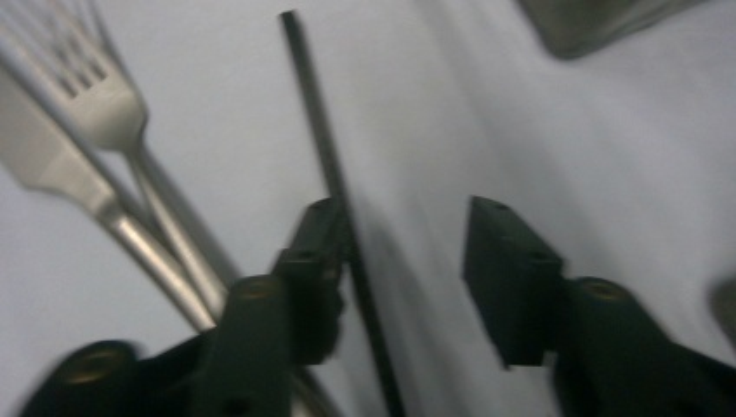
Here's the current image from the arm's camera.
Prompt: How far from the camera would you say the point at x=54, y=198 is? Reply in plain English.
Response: I'd estimate 12.7 cm.

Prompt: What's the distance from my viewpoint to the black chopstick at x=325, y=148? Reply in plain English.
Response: Depth: 13.0 cm.

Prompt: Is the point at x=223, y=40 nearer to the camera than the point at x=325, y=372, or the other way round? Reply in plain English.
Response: That would be the point at x=325, y=372.

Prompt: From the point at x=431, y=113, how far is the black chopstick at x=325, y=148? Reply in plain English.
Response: 3.9 cm or so.

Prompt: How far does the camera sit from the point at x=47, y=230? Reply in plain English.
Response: 12.6 cm.

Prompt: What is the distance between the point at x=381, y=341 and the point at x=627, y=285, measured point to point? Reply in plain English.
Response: About 8.1 cm.

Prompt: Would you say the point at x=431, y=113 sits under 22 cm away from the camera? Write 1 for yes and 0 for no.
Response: 1

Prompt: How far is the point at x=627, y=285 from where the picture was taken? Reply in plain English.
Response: Around 12.1 cm.

